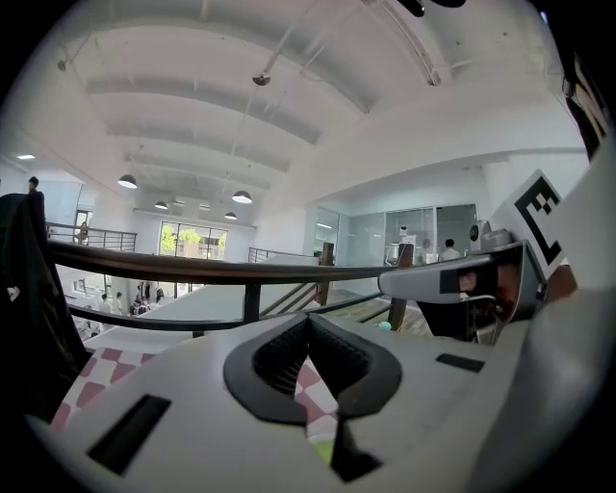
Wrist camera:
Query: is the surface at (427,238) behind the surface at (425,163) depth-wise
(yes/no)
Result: Yes.
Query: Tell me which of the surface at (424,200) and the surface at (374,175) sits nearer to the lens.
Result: The surface at (374,175).
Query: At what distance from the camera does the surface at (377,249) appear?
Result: 3.74 m.
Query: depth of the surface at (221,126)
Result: 2.54 m.
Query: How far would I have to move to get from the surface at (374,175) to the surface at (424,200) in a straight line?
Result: 1.60 m.
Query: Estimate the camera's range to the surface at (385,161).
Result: 1.70 m.
